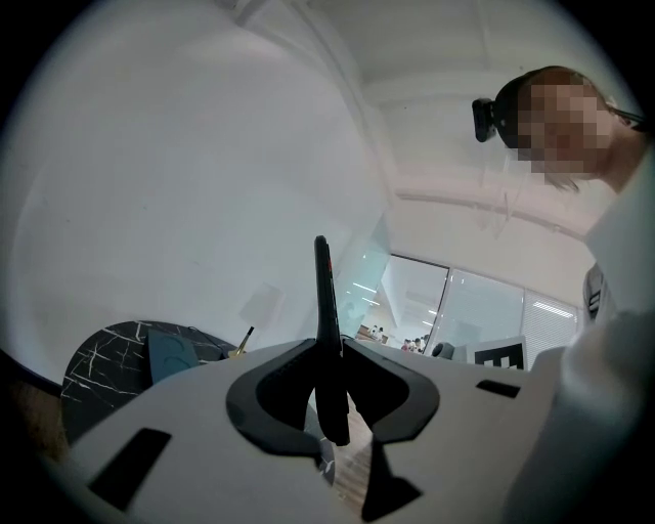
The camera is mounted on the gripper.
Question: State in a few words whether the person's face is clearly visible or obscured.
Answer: Obscured by pixelation

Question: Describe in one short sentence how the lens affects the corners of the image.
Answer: The wide fisheye view leaves the corners dark.

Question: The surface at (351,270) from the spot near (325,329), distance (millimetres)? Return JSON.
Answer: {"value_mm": 1405}

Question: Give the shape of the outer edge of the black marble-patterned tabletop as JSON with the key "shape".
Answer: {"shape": "rounded"}

